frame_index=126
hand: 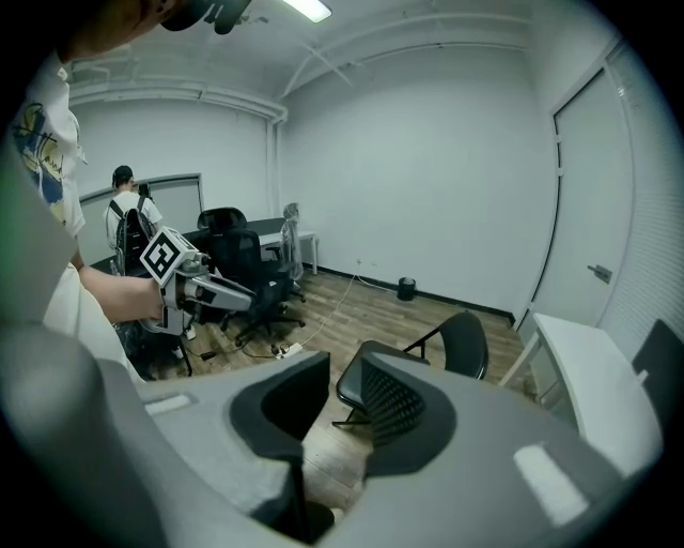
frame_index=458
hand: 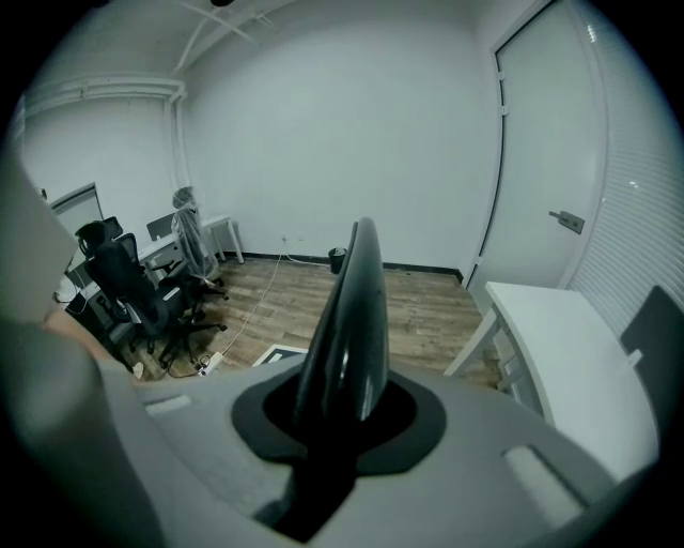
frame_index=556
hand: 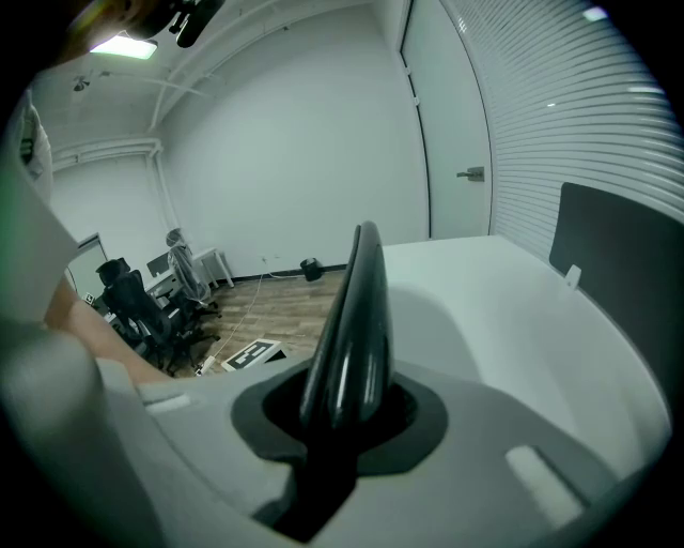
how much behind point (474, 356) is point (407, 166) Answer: 1.23 metres
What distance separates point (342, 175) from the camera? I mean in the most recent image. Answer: 1.60 metres
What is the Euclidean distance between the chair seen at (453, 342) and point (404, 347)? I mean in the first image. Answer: 0.91 metres
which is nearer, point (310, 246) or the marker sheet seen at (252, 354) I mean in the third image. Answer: the marker sheet seen at (252, 354)
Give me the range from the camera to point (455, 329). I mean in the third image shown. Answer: 0.25 metres
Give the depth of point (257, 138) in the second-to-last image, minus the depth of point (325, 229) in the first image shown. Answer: -1.21 metres
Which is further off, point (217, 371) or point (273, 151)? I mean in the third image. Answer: point (273, 151)
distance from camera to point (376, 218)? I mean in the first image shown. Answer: 2.07 metres
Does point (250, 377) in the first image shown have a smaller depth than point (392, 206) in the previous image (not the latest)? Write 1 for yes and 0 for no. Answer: 1
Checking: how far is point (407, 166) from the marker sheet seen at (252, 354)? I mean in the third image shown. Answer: 1.91 metres
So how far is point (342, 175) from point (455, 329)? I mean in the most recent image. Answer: 1.80 metres
